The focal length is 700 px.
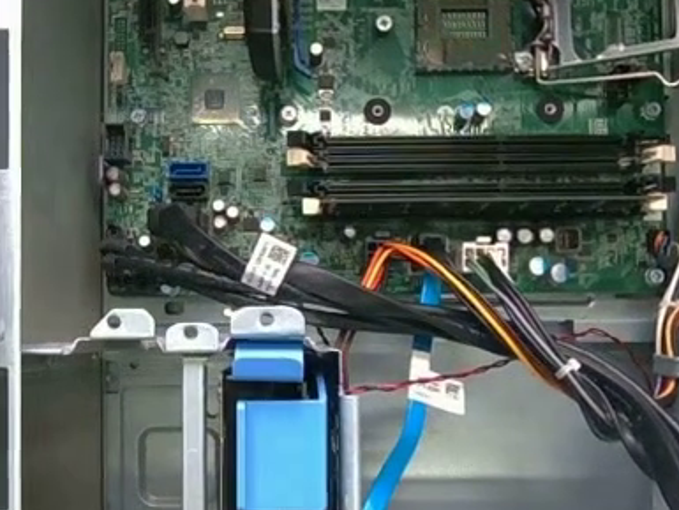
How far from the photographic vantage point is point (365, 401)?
1.044ft

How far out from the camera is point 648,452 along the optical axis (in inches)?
9.15

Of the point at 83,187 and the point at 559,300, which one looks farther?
the point at 559,300

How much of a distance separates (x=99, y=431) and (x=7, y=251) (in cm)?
17.1

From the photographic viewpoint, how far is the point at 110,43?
31.2 cm

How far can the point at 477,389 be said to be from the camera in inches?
12.75

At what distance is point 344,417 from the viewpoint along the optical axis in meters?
0.173

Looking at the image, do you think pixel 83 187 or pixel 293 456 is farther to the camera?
pixel 83 187

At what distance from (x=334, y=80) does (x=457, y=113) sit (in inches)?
2.19

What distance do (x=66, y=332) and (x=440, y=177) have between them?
0.166 meters

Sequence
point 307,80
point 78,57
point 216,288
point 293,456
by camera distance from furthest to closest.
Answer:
1. point 307,80
2. point 78,57
3. point 216,288
4. point 293,456

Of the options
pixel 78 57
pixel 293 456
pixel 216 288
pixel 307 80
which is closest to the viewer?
pixel 293 456

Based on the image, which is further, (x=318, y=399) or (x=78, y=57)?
(x=78, y=57)

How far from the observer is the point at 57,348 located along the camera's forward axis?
0.534ft

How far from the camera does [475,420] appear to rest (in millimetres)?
322

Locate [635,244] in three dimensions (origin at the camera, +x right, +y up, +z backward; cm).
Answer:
(12.8, 0.4, -31.8)

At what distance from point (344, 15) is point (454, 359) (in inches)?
6.24

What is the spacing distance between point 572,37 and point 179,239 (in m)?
0.195

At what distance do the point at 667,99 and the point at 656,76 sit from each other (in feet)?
0.045

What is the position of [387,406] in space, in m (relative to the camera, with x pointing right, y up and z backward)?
(0.021, -0.069, -0.318)

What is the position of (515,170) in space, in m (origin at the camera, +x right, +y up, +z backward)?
(0.073, 0.035, -0.306)

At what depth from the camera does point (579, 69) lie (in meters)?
0.321

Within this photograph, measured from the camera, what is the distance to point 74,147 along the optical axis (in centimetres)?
26.5
